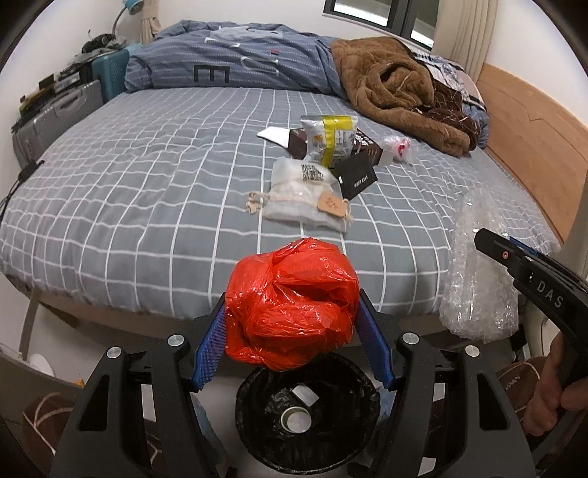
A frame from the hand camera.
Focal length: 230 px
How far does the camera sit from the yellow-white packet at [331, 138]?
roughly 29.1 centimeters

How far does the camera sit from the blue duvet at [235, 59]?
roughly 65.7 centimeters

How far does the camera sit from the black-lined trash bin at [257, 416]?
roughly 39.6 centimeters

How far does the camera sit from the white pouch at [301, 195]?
roughly 27.3 centimeters

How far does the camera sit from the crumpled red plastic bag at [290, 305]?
roughly 9.7 centimeters

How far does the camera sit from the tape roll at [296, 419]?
roughly 47.0 centimeters

